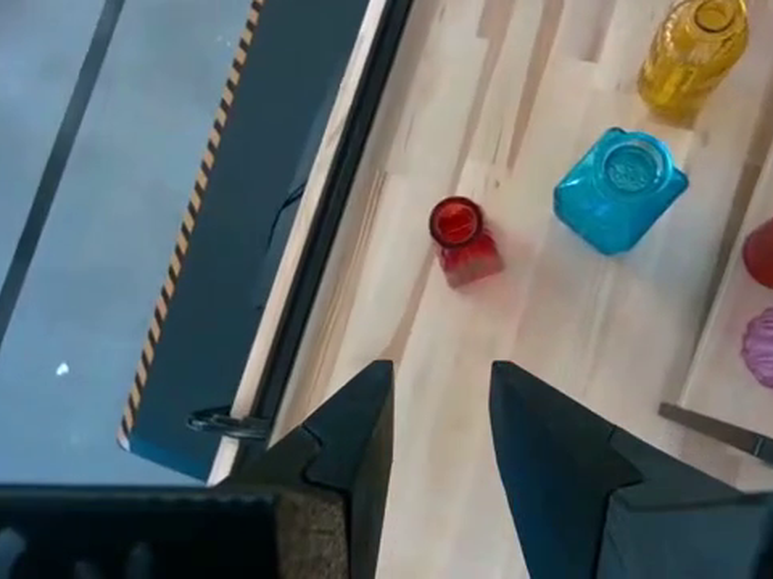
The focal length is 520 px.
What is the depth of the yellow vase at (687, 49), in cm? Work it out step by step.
Physical size ≈ 5.6 cm
Opposite edges: (659, 32), (726, 73)
Size in pixels = sqrt((726 - 659)^2 + (73 - 32)^2) = 79 px
Depth = focal length * physical size / size in pixels = 520 * 5.6 / 79 = 36.9 cm
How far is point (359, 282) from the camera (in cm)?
48.0
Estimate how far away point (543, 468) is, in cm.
7.7
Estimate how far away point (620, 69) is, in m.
0.46
